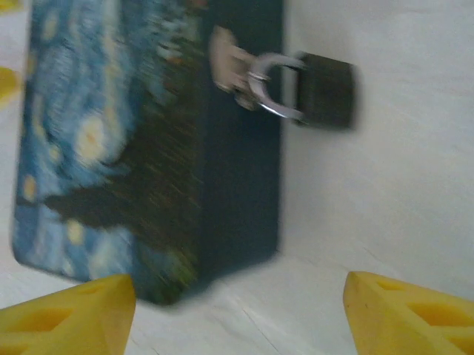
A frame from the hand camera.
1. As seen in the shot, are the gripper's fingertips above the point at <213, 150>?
No.
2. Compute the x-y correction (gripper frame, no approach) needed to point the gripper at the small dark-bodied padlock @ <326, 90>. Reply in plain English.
You'd move 3.8 cm right and 5.1 cm up.
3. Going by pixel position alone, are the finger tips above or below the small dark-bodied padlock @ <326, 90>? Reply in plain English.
The finger tips appear below the small dark-bodied padlock @ <326, 90> in the 2D image.
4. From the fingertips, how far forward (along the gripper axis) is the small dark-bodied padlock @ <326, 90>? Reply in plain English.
Close to 6.0 cm.
